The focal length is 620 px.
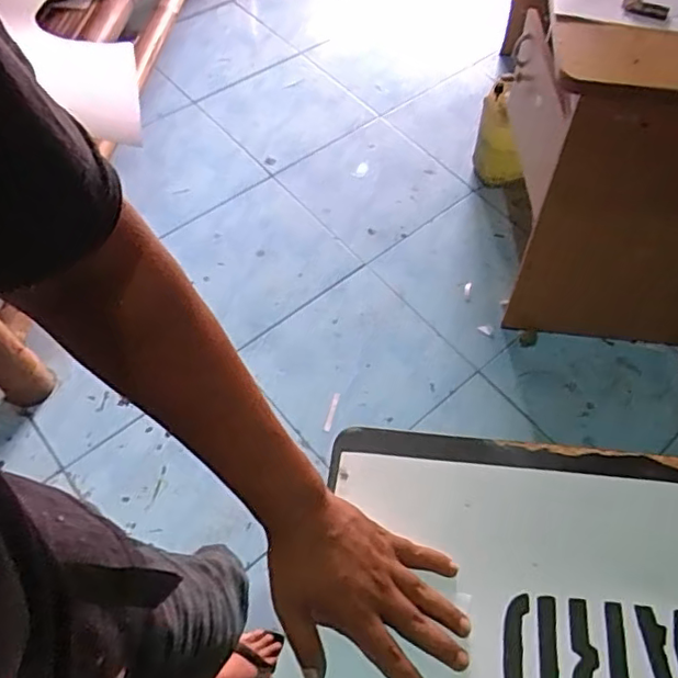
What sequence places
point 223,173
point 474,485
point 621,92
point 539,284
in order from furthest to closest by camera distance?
point 223,173
point 539,284
point 621,92
point 474,485

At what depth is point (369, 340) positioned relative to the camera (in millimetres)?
1458

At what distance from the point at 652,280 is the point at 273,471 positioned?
1053 mm

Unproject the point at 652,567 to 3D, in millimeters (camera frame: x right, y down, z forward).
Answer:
(248, 180, 475)

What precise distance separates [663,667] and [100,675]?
1.263ft

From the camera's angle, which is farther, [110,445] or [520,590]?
[110,445]

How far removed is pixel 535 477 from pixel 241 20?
7.095 ft

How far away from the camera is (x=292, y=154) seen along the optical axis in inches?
71.07

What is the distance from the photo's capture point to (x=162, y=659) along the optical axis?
480mm

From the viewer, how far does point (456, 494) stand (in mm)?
513

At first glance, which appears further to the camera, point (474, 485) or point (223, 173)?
point (223, 173)

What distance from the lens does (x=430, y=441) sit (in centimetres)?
54.1

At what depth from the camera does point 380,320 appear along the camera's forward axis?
1485 millimetres

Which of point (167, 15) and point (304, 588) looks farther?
point (167, 15)

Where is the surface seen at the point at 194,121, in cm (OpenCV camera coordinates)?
(-42.3, -65.3, 186.4)

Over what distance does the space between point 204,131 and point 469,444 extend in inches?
62.14

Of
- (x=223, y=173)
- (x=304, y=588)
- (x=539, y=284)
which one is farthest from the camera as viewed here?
(x=223, y=173)

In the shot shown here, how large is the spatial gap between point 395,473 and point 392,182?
133.3cm

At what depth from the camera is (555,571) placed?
1.584ft

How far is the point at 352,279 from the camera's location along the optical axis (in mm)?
1529

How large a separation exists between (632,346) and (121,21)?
147.6 cm

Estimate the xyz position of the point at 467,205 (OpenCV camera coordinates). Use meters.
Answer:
(0.355, -0.368, 1.646)

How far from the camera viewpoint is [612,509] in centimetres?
49.4
